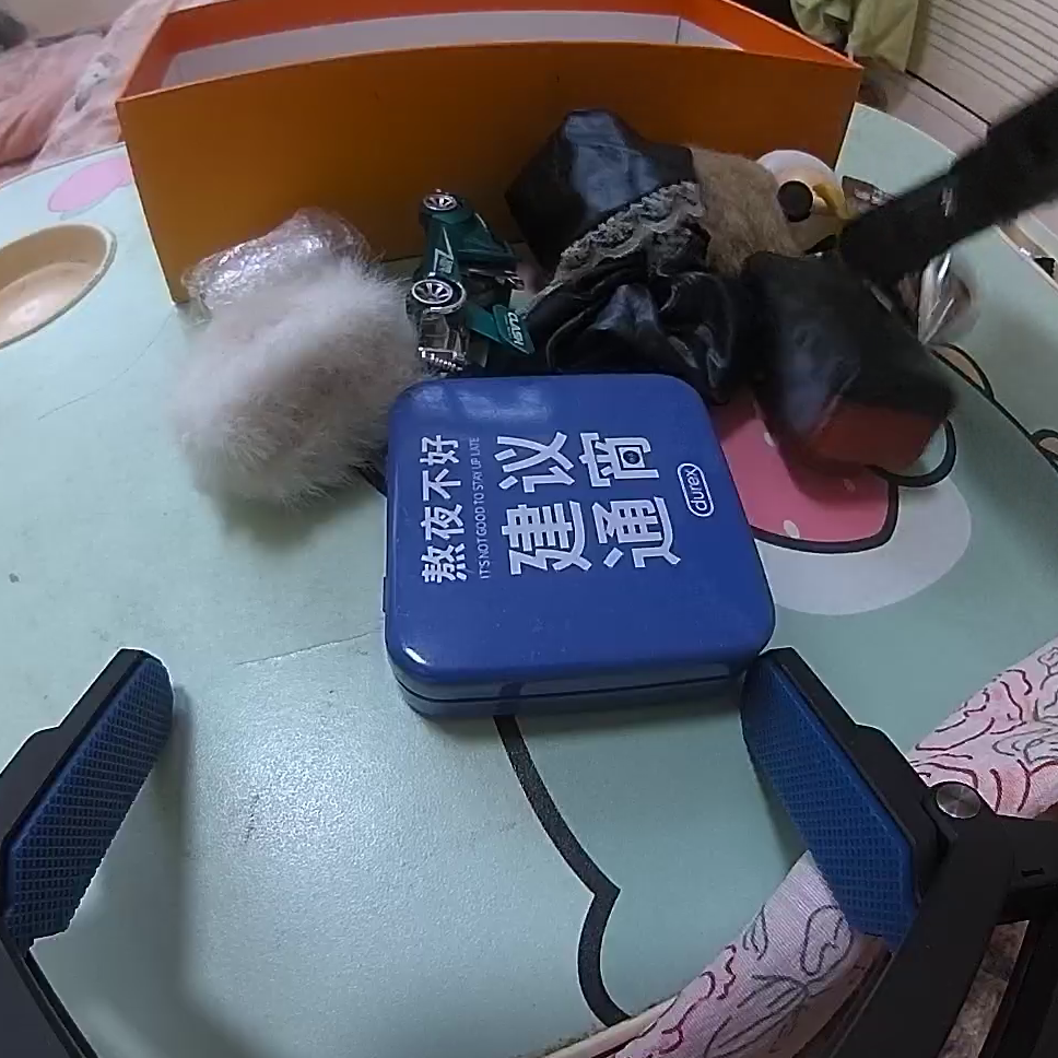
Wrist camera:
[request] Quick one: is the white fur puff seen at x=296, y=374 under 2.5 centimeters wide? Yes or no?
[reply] No
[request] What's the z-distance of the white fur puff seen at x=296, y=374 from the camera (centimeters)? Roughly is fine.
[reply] 13 centimeters
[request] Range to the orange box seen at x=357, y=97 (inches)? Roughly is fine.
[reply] 6 inches
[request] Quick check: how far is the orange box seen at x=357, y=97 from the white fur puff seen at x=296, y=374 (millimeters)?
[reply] 87 millimeters
